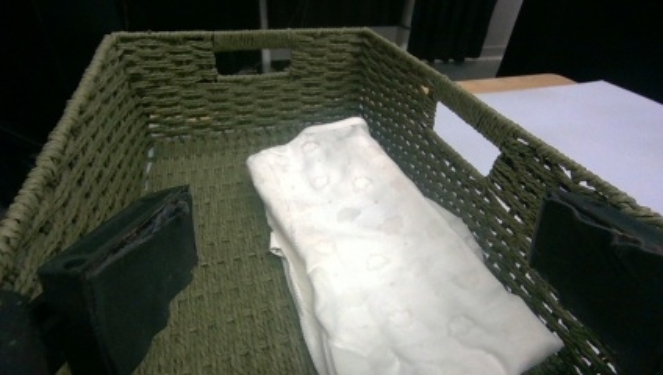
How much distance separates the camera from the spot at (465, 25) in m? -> ~2.396m
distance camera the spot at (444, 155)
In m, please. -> ~0.283m
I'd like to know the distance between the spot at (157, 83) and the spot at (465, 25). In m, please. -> ~2.565m
